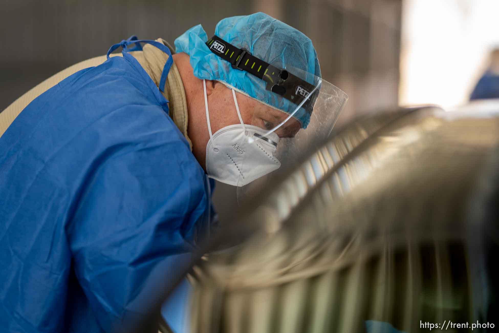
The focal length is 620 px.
### More than 40 cm between the camera and the clear face shield near [272, 119]?
yes

### How distant is point [89, 201] from the clear face shield near [272, 119]?
31.9 cm

### Let me know the depth of the blue surgical cap.
88.1 cm

